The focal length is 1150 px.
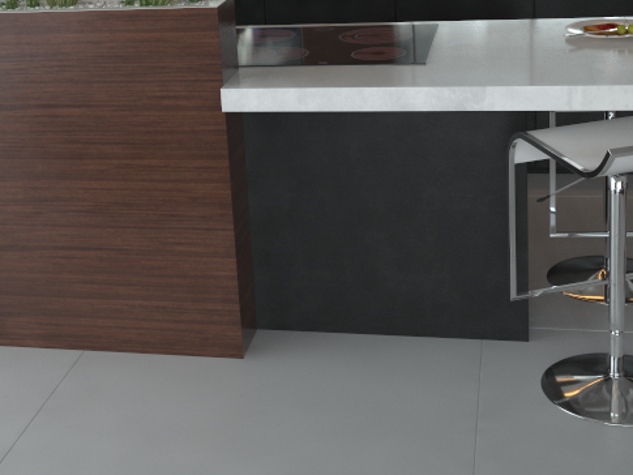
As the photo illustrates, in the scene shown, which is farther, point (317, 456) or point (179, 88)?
point (179, 88)

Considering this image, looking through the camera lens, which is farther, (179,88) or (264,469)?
(179,88)

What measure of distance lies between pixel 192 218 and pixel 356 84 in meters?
0.58

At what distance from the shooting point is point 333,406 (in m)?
2.92

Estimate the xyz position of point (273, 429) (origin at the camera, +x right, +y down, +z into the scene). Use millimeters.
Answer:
(-106, 453, 2833)

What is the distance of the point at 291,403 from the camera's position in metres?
2.94

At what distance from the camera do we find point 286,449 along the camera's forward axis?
9.03 ft

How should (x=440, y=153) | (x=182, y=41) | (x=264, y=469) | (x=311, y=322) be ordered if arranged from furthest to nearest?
1. (x=311, y=322)
2. (x=440, y=153)
3. (x=182, y=41)
4. (x=264, y=469)

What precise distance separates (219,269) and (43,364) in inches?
22.2

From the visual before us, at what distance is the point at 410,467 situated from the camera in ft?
8.77

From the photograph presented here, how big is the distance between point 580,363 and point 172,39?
1317mm

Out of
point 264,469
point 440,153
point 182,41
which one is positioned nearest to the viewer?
point 264,469

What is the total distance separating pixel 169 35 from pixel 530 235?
1567mm

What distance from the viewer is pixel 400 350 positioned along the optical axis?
318 cm

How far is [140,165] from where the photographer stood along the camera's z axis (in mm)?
3006

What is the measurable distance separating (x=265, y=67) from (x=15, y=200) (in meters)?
0.78

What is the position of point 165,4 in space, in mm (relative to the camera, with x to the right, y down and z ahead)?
(-384, -590, 2876)

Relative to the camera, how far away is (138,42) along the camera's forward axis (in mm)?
2879

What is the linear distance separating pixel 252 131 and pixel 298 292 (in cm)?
48

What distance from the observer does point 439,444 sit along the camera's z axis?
9.04ft

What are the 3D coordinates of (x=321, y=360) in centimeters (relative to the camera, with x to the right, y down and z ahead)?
(1, 32, 314)

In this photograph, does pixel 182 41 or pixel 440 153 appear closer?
pixel 182 41

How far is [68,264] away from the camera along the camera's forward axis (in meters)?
3.15
